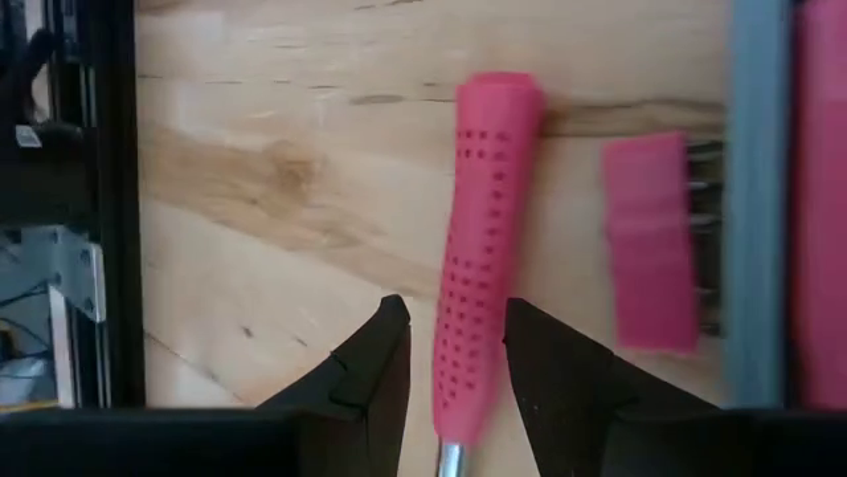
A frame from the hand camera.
Query: gripper to the pink handle at <479, 252> move?? left right up down fwd back
In mm, please. Answer in a sentence.
Result: In the tool frame, the pink handle at <479, 252> is offset from the fingertips by 4 millimeters to the right, 13 millimeters up and 14 millimeters forward.
